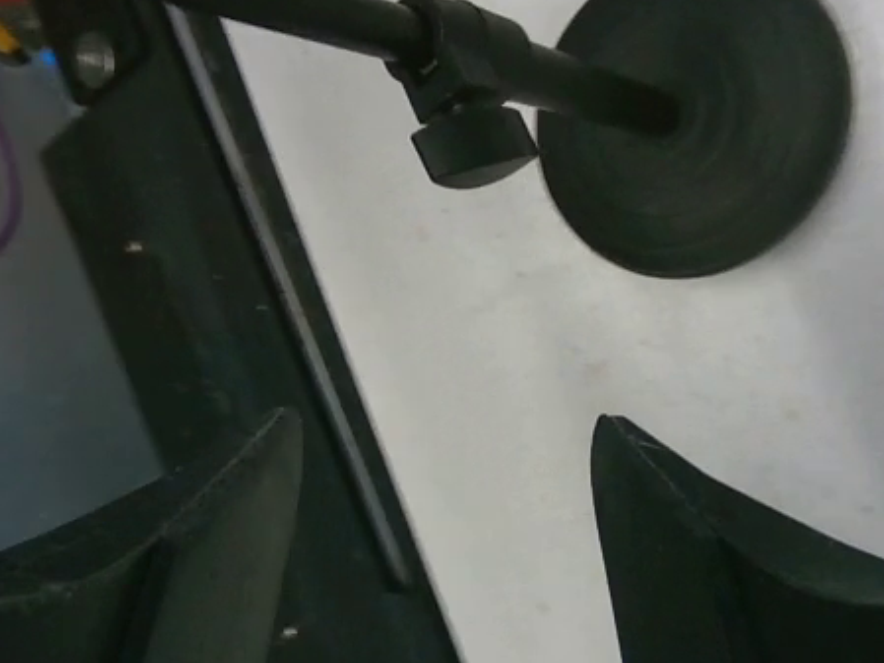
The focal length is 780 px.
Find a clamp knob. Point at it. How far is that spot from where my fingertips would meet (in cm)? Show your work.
Where the fingertips would meet: at (445, 427), depth ≈ 14.9 cm
Clamp knob: at (469, 140), depth ≈ 16.7 cm
Forward = object depth - fingertip depth = 16.7 - 14.9 = 1.8 cm
Right of the fingertips ≈ 0.5 cm
Down from the fingertips ≈ -5.9 cm
Distance = √(forward² + right² + down²) = √(1.8² + 0.5² + (-5.9)²) = 6.2 cm
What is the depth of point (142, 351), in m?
0.470
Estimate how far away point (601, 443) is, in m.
0.143
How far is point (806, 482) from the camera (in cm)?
29.6
